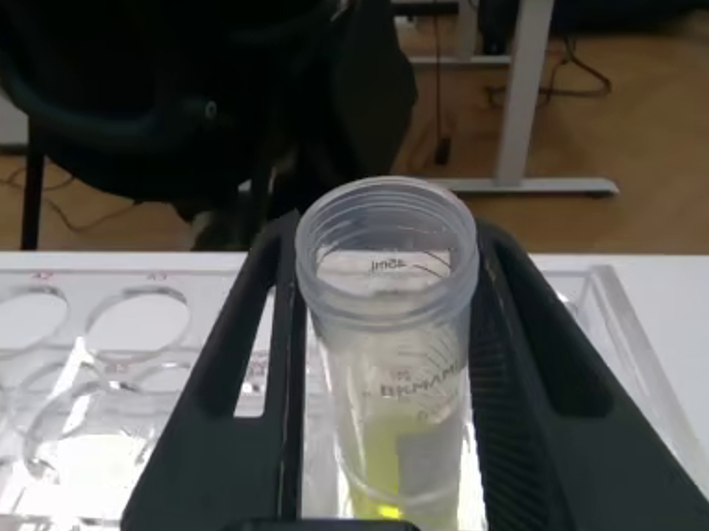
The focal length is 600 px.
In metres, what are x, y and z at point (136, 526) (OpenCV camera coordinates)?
(-0.027, 0.032, 0.073)

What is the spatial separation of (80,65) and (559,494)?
2.968 feet

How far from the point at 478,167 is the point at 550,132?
33.6 cm

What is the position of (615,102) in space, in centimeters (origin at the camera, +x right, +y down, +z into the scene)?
(90.6, -56.7, 210.9)

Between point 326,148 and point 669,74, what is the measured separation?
186.5cm

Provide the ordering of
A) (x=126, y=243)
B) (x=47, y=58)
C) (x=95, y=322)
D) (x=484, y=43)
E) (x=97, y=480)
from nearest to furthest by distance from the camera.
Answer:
(x=97, y=480) < (x=95, y=322) < (x=47, y=58) < (x=126, y=243) < (x=484, y=43)

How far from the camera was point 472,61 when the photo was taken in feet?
7.970

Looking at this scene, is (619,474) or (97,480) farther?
(97,480)

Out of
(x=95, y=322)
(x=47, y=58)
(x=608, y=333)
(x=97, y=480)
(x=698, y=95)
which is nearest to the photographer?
(x=608, y=333)

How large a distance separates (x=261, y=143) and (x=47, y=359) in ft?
2.267

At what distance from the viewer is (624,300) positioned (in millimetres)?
170

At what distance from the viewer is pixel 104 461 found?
0.209 m

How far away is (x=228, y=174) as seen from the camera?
95.4 cm

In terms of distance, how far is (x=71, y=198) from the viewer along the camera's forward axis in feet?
5.502

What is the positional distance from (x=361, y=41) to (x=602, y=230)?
88.2cm

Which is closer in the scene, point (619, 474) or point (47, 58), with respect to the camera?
point (619, 474)

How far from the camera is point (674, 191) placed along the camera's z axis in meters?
1.666

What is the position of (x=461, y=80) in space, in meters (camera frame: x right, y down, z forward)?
(0.407, -0.706, 2.299)

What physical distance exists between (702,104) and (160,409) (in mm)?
2321

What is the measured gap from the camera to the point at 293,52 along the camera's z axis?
0.856 m

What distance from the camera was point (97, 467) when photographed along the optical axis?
207 millimetres

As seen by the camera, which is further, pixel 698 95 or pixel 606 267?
pixel 698 95

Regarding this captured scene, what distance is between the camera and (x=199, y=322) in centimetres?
26.1
